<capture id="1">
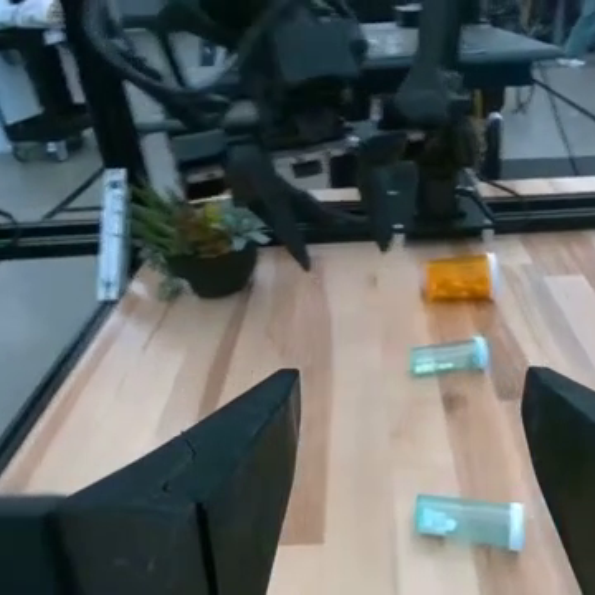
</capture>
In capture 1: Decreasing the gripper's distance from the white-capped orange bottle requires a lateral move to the right.
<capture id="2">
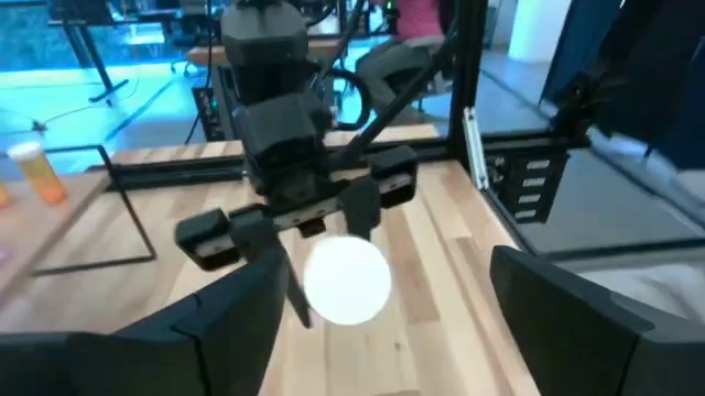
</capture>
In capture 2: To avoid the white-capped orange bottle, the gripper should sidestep right.
